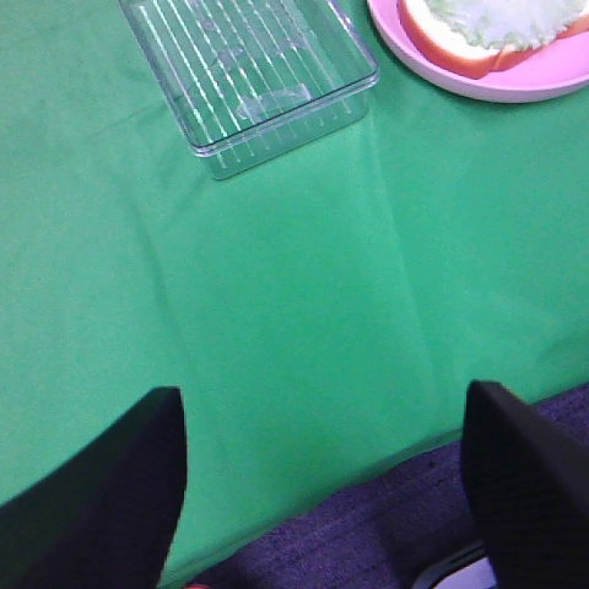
Prompt: I want to know how far the bread slice near 444,48 is from the camera. Round it.
Response: 43 cm

Prompt: Q: lateral offset of the bread slice near 444,48 from the end effector's fingertips. Round it.
Response: 9 cm right

Prompt: How far from the camera would you say the ruffled pale green lettuce leaf near 488,23 is? Round it.
Response: 43 cm

